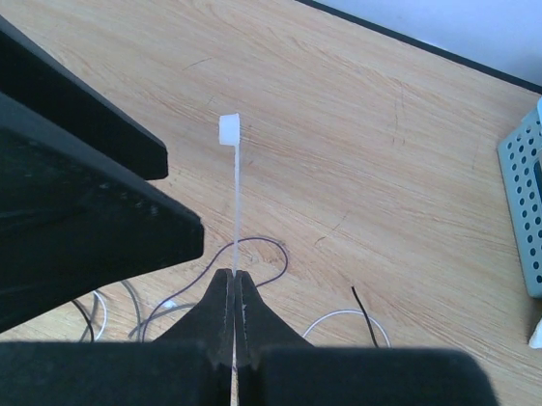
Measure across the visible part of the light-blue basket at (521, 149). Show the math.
Physical size ~ 18.1 cm
Edge pixels: (525, 117), (525, 280)
Size in pixels = 280 - 117 = 163 px
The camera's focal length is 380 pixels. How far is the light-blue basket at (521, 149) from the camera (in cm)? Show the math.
Distance = focal length * physical size / size in pixels = 380 * 18.1 / 163 = 42.2 cm
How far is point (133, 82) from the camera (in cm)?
45.9
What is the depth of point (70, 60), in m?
0.463
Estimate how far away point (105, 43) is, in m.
0.476
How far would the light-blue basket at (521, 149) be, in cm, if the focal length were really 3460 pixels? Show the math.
Distance = focal length * physical size / size in pixels = 3460 * 18.1 / 163 = 384.2 cm
